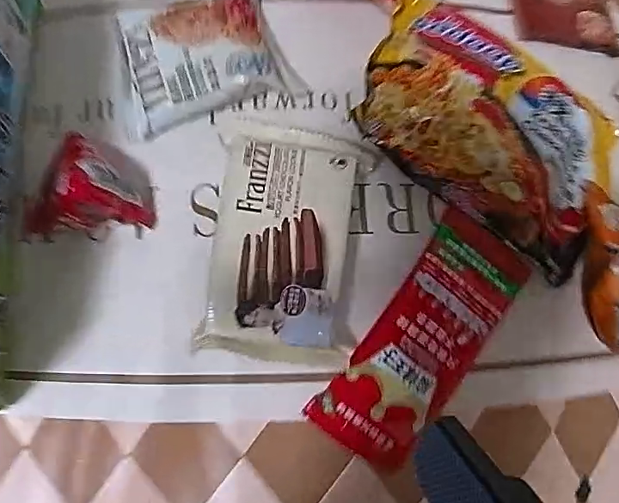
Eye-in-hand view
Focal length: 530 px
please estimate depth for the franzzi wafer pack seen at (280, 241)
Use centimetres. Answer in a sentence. From the look of it, the franzzi wafer pack seen at (280, 241) is 24.4 cm from the camera.
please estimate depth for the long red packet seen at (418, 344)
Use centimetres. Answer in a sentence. From the look of it, the long red packet seen at (418, 344) is 26.1 cm from the camera.
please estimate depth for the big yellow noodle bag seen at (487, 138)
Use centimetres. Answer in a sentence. From the look of it, the big yellow noodle bag seen at (487, 138) is 25.5 cm from the camera.
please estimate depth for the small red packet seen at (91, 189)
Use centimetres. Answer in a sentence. From the look of it, the small red packet seen at (91, 189) is 21.9 cm from the camera.
